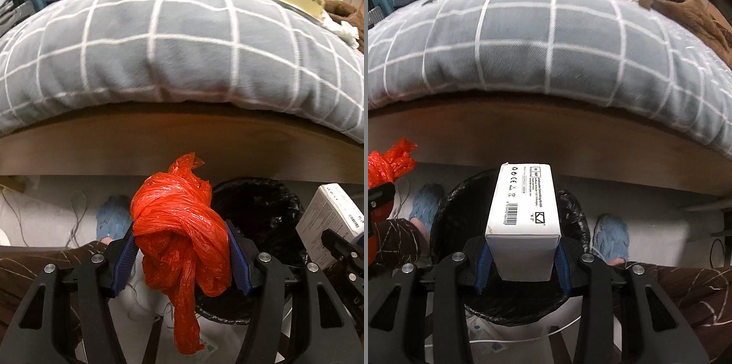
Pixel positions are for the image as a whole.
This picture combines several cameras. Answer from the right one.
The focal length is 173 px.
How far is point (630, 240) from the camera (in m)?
0.488
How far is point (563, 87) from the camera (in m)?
0.107
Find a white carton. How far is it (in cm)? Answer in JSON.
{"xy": [524, 202], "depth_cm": 10.3}
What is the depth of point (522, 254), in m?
0.096
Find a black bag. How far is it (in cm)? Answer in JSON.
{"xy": [453, 213], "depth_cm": 31.4}
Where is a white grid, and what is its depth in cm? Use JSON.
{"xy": [520, 47], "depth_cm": 8.7}
